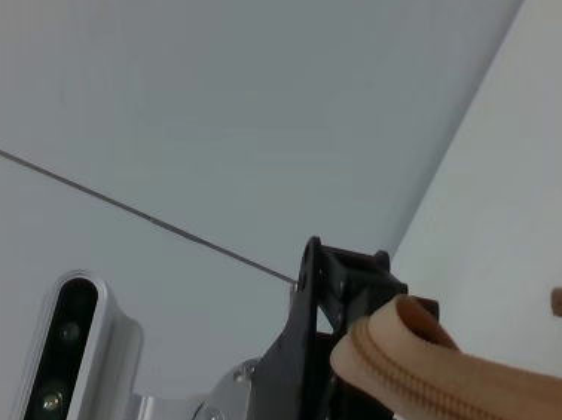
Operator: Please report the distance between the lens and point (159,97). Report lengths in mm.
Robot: 735 millimeters, roughly.
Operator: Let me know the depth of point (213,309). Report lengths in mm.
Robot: 783 millimeters or so.
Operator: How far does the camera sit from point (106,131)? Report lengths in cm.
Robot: 73.0 centimeters from the camera.
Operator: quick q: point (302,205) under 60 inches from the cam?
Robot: yes
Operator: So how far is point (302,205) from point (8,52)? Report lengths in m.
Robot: Roughly 0.275 meters in a straight line.
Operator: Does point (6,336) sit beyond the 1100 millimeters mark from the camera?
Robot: no
